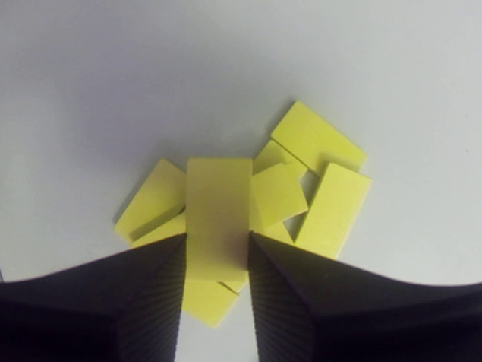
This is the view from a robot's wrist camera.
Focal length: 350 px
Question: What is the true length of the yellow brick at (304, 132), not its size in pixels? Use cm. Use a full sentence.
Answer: The maximum extent of the yellow brick at (304, 132) is roughly 3.6 centimetres.

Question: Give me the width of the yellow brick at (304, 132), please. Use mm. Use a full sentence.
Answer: Edge to edge, the yellow brick at (304, 132) spans 21 millimetres.

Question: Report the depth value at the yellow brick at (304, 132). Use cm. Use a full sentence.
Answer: The yellow brick at (304, 132) lies at roughly 15.1 centimetres from the camera.

